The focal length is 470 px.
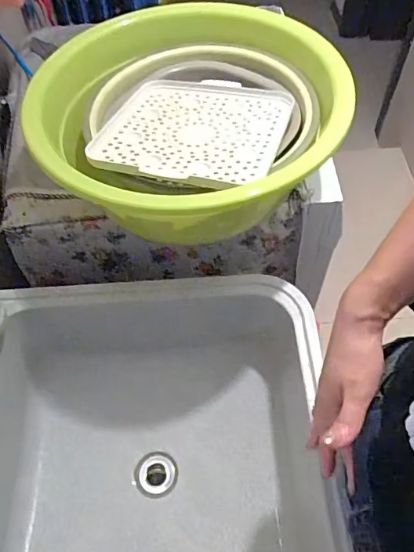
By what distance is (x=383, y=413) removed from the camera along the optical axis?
406mm

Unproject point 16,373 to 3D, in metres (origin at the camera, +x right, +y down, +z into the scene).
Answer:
(-0.317, 0.162, 0.782)

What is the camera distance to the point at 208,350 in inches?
33.26

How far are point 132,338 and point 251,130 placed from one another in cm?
39.4

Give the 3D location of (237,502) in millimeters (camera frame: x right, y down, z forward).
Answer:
(49, 363, 758)

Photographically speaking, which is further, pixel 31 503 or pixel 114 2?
pixel 114 2

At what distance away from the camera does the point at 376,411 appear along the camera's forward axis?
0.41 metres

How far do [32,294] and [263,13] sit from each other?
575 mm

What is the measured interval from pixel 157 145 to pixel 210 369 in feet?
1.37

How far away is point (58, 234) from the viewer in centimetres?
76.4

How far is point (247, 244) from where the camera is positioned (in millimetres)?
802

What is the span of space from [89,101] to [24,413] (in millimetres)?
550

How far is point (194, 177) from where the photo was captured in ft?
1.91

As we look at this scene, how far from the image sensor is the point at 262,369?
33.62 inches

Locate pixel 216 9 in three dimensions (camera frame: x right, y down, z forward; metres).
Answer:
(0.015, -0.443, 0.777)

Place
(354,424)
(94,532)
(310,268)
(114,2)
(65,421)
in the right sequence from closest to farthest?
(354,424) < (94,532) < (65,421) < (310,268) < (114,2)

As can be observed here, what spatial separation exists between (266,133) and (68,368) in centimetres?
50.8

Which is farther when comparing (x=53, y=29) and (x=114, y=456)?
(x=53, y=29)

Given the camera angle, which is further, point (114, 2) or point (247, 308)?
point (114, 2)

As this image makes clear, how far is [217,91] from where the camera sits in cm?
75.6

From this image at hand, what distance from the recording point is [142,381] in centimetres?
85.5

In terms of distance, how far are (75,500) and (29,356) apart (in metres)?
0.25

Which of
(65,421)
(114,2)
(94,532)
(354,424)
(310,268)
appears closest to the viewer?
(354,424)
